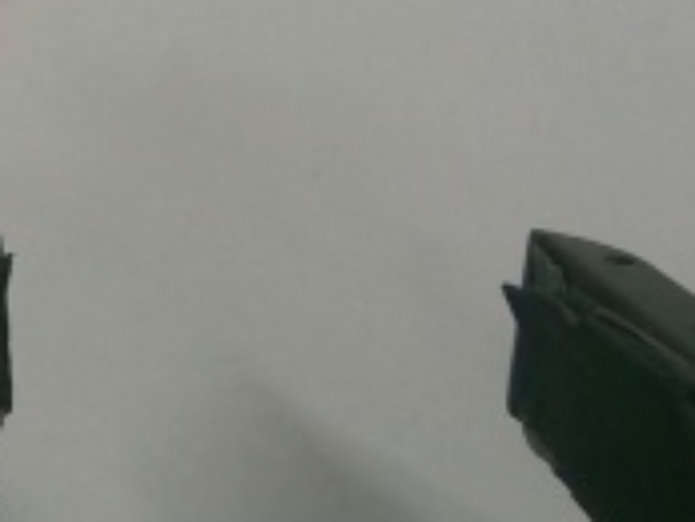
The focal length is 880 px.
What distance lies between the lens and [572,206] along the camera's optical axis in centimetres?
17.1

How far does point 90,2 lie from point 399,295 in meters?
0.092

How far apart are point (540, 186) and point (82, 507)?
0.333 feet

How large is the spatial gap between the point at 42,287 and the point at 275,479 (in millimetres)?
50

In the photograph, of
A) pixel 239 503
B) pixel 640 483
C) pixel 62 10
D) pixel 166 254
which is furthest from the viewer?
pixel 62 10

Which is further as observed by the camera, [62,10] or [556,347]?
[62,10]

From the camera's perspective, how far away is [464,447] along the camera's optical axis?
0.458 ft

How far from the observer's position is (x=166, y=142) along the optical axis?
0.163 metres

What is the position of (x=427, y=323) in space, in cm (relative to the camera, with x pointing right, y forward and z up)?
(1.3, 15.1, -1.0)

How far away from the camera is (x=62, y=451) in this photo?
12.7 centimetres

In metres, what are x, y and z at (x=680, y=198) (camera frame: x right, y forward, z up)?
(0.061, 0.176, 0.012)

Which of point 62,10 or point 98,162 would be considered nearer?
point 98,162

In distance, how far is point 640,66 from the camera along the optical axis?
196 millimetres

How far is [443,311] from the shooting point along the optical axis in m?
0.153

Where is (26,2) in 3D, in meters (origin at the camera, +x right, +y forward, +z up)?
(-0.068, 0.177, 0.056)

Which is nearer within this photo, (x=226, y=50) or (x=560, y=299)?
(x=560, y=299)

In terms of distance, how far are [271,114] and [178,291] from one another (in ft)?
0.146

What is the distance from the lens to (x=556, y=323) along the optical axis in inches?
3.58

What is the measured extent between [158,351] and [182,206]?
0.097ft

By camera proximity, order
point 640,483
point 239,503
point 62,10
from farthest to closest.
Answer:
1. point 62,10
2. point 239,503
3. point 640,483

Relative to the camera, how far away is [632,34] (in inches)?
7.92

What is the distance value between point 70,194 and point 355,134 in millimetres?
56

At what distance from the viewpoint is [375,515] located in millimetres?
131
